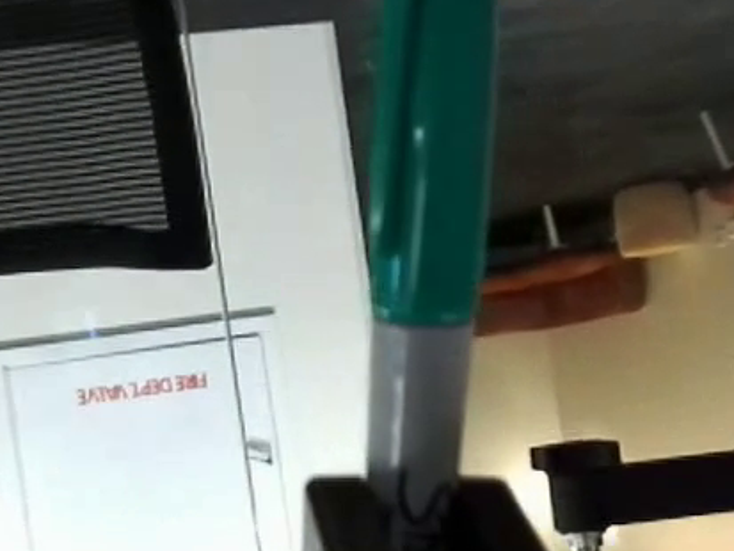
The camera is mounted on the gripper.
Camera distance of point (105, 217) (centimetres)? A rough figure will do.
About 107 centimetres.
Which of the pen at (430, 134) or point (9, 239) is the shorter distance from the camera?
The pen at (430, 134) is closer to the camera.
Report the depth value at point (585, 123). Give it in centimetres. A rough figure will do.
554 centimetres or so.
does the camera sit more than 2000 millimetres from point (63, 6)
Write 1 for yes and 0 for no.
0
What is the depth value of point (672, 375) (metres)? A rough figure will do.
6.04 metres or so.
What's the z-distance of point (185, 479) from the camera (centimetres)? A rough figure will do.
Its depth is about 358 centimetres.
